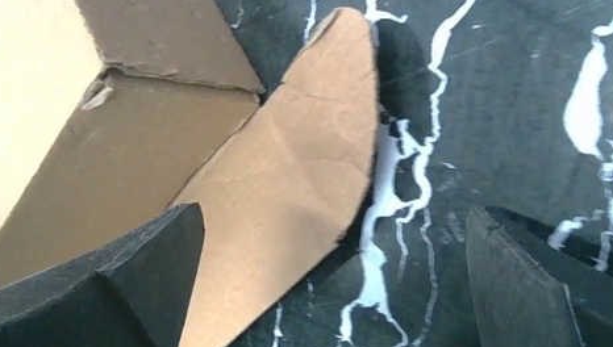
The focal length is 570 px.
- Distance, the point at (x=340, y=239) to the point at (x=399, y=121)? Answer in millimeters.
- 42mm
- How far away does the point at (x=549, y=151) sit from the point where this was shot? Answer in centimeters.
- 13.9cm
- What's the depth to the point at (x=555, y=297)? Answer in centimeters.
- 8.2cm
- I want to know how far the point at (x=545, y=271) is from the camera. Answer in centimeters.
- 9.2cm
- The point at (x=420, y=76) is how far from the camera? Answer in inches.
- 6.4in
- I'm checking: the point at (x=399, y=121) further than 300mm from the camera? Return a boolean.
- false
